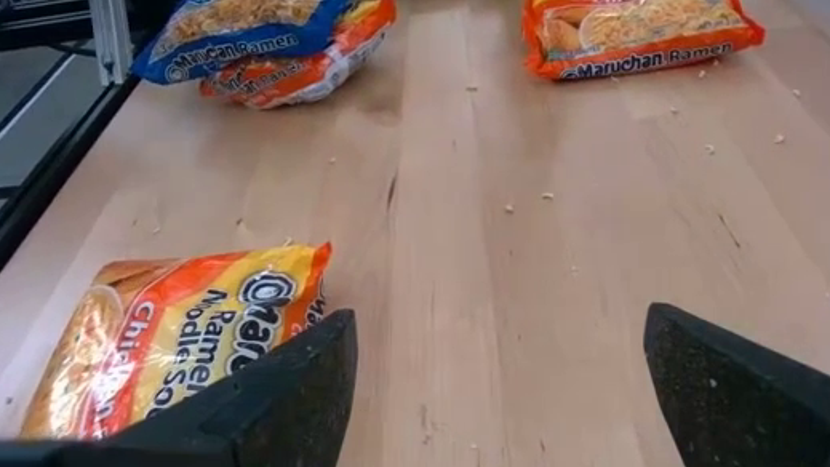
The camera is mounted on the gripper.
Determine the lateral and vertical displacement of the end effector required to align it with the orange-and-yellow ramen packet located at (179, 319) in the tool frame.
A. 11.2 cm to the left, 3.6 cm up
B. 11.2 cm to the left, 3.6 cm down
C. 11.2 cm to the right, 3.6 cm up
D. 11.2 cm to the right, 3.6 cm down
B
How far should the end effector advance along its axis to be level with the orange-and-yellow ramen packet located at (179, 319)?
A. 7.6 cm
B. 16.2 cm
A
